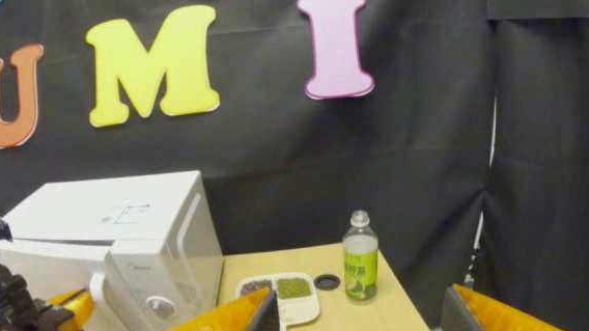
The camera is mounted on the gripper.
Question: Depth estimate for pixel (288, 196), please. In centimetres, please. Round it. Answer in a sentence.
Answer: Along the camera's viewing axis, pixel (288, 196) is 87 cm out.

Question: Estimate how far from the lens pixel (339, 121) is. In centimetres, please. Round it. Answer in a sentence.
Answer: Pixel (339, 121) is at a depth of 82 cm.

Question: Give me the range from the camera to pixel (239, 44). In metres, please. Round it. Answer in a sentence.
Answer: Along the camera's viewing axis, pixel (239, 44) is 0.75 m out.

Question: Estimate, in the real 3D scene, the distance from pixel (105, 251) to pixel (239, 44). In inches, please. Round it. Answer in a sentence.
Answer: Taking depth into account, pixel (105, 251) and pixel (239, 44) are 23 in apart.

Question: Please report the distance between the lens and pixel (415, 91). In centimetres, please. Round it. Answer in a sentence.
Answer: The distance from the camera to pixel (415, 91) is 81 cm.

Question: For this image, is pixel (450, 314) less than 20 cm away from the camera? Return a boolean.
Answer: true

